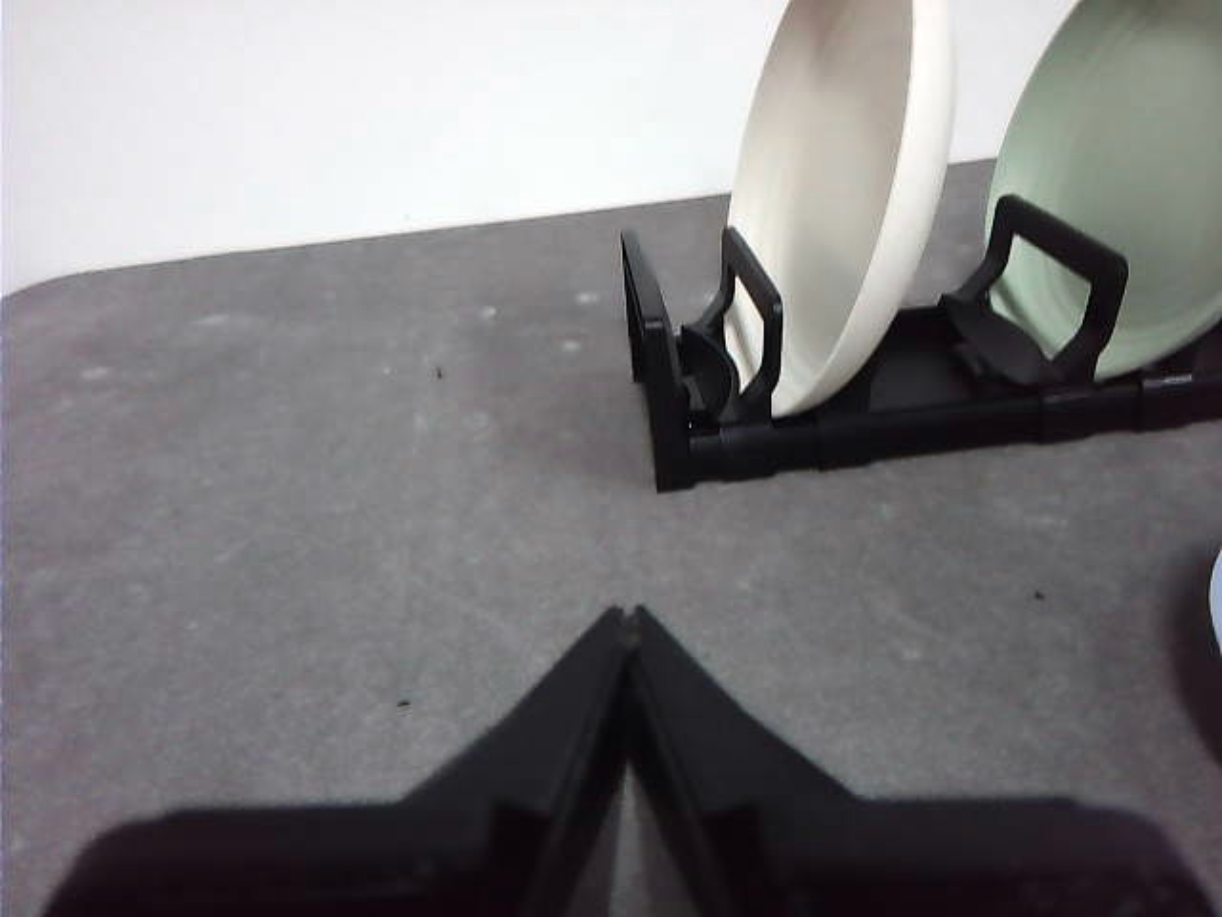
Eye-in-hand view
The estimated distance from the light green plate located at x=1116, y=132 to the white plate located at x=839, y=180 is 14.0 centimeters.
